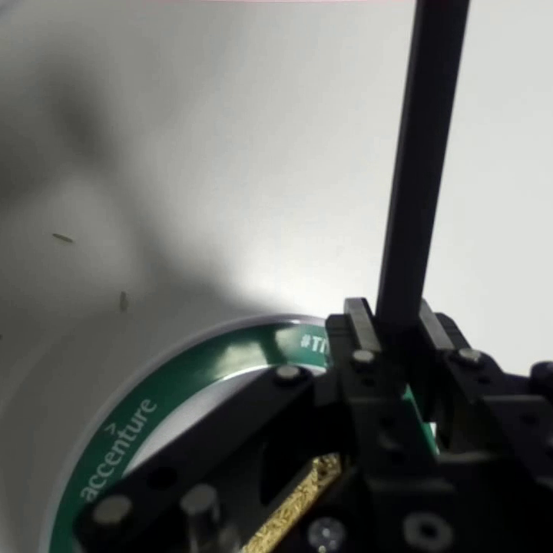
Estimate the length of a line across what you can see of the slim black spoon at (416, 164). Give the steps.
Real size ≈ 1.2 cm
Endpoints: (394, 161), (442, 169)
Size in the image = √((442 - 394)² + (169 - 161)²) = 49 px
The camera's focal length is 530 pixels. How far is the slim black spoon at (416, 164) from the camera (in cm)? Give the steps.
Distance = focal length · real size / size in the image = 530 · 1.2 / 49 = 13.0 cm
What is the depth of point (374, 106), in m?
0.270
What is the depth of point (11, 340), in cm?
20.7
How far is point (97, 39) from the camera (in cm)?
21.5
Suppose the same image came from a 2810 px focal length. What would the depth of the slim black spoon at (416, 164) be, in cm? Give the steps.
Distance = focal length · real size / size in the image = 2810 · 1.2 / 49 = 68.8 cm
